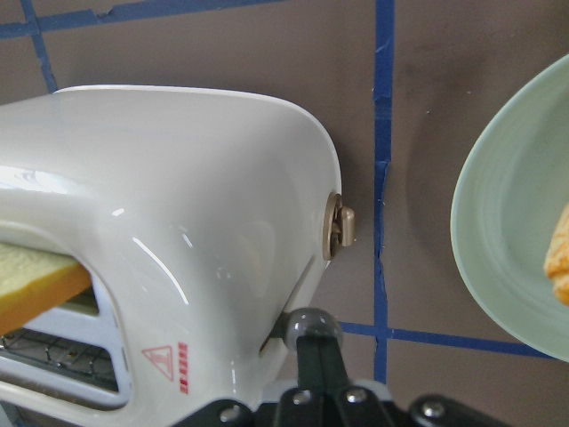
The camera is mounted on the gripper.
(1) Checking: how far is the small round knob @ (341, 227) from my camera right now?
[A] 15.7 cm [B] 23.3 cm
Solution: B
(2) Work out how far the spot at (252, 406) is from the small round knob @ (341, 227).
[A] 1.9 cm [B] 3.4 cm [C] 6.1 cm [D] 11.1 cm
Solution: D
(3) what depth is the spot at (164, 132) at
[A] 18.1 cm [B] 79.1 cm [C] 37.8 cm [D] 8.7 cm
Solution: A
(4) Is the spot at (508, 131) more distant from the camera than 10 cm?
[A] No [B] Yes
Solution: B
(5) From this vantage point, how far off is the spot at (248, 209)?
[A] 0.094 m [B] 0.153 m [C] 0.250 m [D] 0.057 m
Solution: B
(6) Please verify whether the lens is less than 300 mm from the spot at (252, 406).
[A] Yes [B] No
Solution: A
